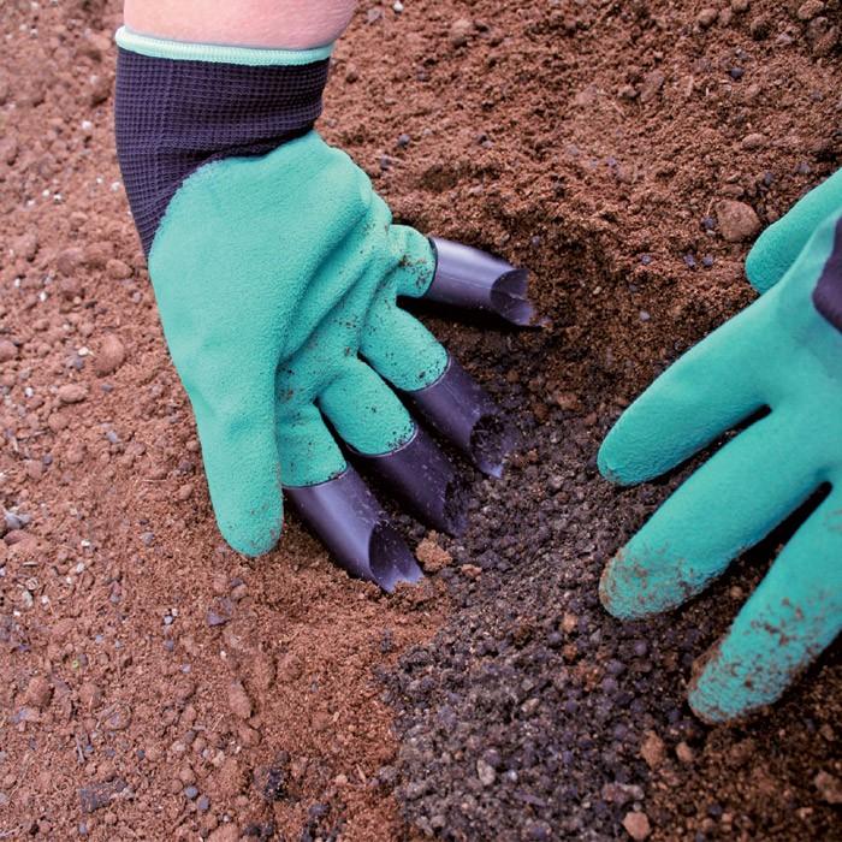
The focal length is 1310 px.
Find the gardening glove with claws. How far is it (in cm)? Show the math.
Location: (298, 303)
Endpoints: (178, 43), (419, 573)
Span in pixels = √((419 − 178)² + (573 − 43)²) = 582 px
Actual span ≈ 23.4 cm
Distance = focal length × actual span ÷ span in pixels = 1310 × 23.4 ÷ 582 = 52.7 cm
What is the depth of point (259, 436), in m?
0.51
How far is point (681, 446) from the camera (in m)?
0.47
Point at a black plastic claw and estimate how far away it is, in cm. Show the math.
Location: (356, 529)
Endpoints: (298, 486), (410, 583)
Span in pixels = √((410 − 298)² + (583 − 486)²) = 148 px
Actual span ≈ 6.1 cm
Distance = focal length × actual span ÷ span in pixels = 1310 × 6.1 ÷ 148 = 54.0 cm
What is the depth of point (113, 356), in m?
0.60
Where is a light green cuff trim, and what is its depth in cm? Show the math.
Location: (215, 51)
Endpoints: (117, 43), (326, 58)
Span in pixels = √((326 − 117)² + (58 − 43)²) = 210 px
Actual span ≈ 8.2 cm
Distance = focal length × actual span ÷ span in pixels = 1310 × 8.2 ÷ 210 = 51.2 cm
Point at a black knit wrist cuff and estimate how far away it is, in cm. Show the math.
Location: (201, 119)
Endpoints: (117, 153), (326, 71)
Span in pixels = √((326 − 117)² + (153 − 71)²) = 225 px
Actual span ≈ 8.9 cm
Distance = focal length × actual span ÷ span in pixels = 1310 × 8.9 ÷ 225 = 51.8 cm
